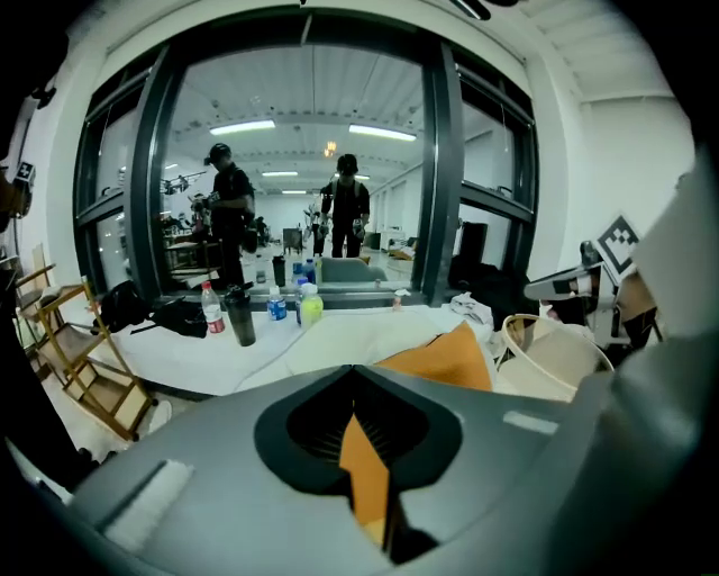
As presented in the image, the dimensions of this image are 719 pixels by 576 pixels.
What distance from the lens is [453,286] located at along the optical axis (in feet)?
3.725

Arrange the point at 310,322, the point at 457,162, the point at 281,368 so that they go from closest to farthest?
1. the point at 281,368
2. the point at 310,322
3. the point at 457,162

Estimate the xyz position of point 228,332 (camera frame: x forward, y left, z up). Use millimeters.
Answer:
(575, 523, -184)

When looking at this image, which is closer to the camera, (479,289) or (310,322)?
(310,322)

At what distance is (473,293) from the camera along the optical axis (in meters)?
0.869

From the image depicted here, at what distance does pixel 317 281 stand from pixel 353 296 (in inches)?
14.76

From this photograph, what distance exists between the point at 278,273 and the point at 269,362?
72.3cm

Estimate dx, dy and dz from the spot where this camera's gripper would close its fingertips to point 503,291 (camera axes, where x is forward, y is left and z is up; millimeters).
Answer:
(656, -792, 26)

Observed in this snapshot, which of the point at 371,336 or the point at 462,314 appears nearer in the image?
the point at 371,336

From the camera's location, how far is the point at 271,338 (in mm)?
594

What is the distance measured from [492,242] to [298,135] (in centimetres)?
426.1

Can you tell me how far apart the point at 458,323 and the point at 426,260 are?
0.396 meters

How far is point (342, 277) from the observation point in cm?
125.8

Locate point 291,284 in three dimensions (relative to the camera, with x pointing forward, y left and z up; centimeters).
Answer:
(113.2, 46.4, 2.1)

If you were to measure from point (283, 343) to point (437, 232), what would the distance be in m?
0.888

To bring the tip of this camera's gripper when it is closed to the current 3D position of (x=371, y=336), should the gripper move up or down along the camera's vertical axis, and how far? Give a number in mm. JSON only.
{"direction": "down", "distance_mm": 78}

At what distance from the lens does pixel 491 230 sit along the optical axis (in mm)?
1346

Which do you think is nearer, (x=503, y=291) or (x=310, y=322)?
(x=310, y=322)

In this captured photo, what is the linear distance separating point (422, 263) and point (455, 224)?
0.300m

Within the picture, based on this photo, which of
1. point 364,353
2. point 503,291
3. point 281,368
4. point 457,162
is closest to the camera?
point 281,368

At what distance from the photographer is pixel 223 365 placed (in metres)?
0.437

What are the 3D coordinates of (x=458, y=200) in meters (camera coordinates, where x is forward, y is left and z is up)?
(0.726, -0.504, 0.433)

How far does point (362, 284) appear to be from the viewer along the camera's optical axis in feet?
4.058

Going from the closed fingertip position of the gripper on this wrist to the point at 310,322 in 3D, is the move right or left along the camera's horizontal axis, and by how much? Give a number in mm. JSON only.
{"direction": "left", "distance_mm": 163}

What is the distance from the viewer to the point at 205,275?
1.115 metres

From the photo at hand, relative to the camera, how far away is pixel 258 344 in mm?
547

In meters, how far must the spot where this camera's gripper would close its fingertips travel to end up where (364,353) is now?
0.322
